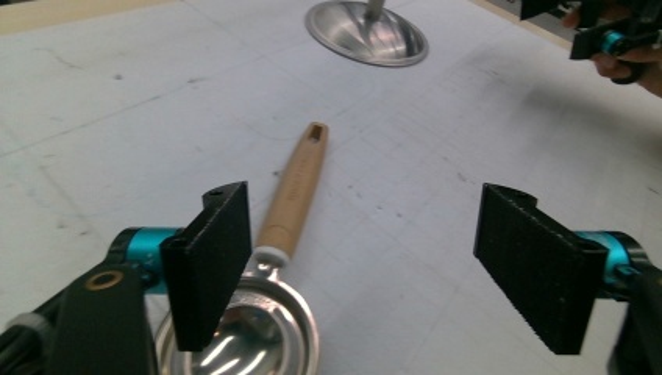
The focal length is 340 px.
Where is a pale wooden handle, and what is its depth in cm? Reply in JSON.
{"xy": [278, 235], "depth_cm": 18.2}
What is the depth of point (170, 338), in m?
0.15
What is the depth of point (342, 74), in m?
0.33
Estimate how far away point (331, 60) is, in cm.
34.2
